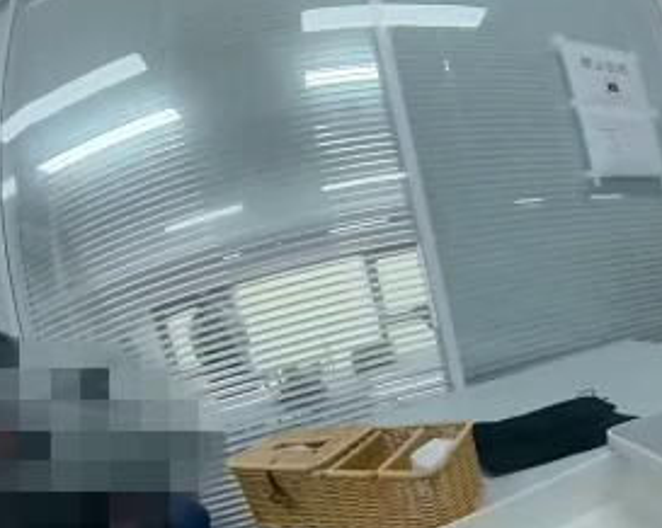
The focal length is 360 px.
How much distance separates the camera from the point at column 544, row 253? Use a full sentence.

The photo places the point at column 544, row 253 at a depth of 87.5 centimetres.

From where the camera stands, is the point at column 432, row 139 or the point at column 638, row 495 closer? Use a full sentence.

The nearer to the camera, of the point at column 432, row 139 and the point at column 638, row 495, is the point at column 638, row 495.

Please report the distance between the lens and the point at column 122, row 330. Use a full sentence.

Measured from the camera, the point at column 122, row 330 is 89.0 centimetres away.

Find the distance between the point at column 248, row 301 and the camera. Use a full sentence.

The range from the camera to the point at column 248, row 301 is 88.7 centimetres.

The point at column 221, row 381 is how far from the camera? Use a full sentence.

The camera depth at the point at column 221, row 381 is 86.4 centimetres.

